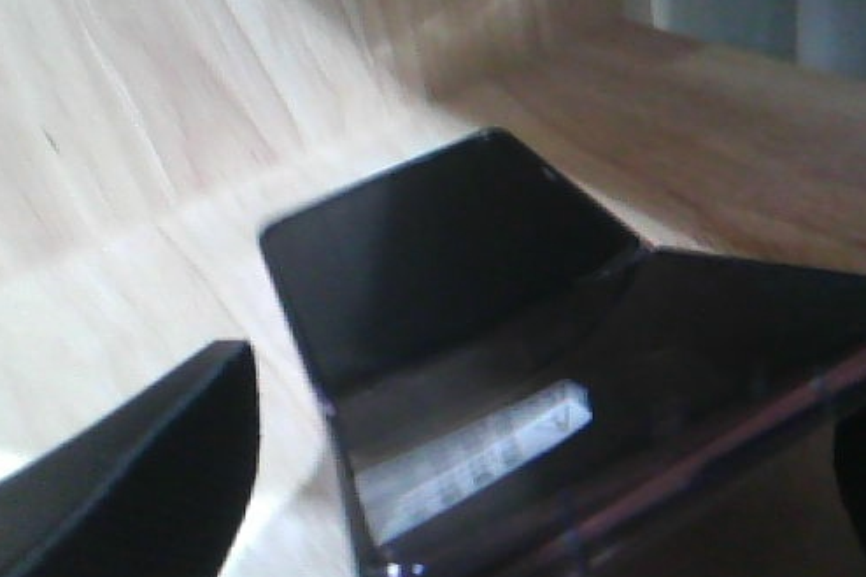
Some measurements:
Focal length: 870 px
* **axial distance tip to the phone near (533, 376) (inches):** 0.3
